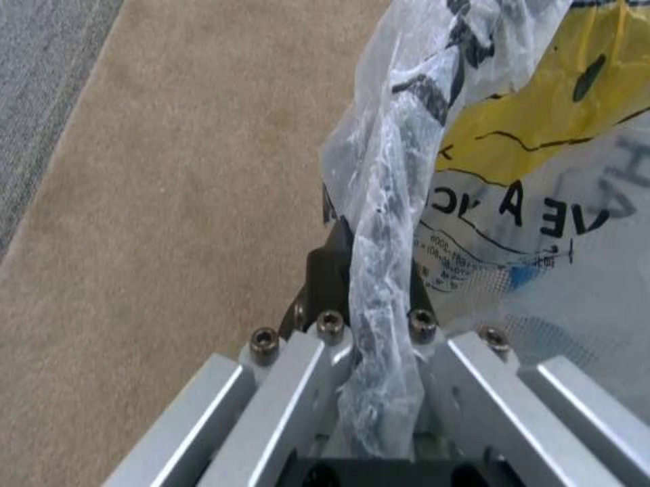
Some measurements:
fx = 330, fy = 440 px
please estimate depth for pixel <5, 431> 0.333 m
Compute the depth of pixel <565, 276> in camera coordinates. 0.195 m
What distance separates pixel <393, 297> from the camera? 0.100 m
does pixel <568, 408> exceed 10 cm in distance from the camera nope
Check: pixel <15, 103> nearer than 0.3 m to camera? nope
